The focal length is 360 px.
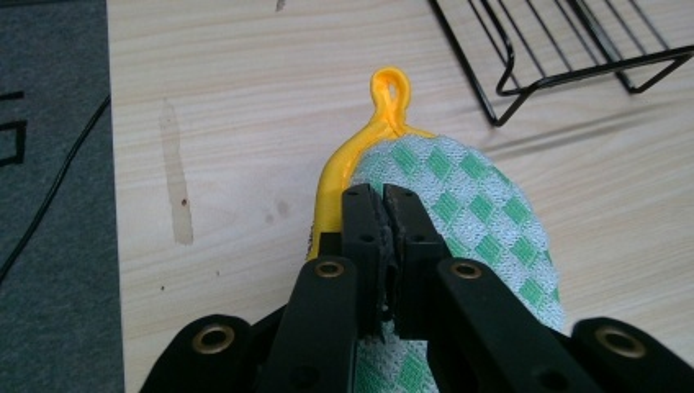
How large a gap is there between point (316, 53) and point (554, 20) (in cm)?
17.5

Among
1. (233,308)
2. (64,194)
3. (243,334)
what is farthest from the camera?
(64,194)

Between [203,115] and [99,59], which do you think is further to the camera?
[99,59]

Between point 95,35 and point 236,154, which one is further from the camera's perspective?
point 95,35

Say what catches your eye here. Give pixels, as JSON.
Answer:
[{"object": "pot holder", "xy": [482, 203]}]

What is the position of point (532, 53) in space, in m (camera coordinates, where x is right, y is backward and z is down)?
(0.127, -0.242, -0.099)

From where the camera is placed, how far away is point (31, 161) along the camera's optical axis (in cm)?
85.7

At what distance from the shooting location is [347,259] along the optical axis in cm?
7.5

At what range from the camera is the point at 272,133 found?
20.6 cm

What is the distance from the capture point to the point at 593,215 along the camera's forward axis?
204mm

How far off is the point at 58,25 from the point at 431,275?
1.34 meters

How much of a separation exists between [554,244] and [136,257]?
0.724 ft

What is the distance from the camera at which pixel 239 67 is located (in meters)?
0.22

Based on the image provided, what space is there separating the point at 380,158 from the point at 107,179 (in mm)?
934

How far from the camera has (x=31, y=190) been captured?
0.83 metres

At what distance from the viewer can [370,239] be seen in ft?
0.27

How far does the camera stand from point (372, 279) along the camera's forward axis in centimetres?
8.1

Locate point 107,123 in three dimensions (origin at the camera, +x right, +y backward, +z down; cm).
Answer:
(-61.9, -90.9, -18.9)
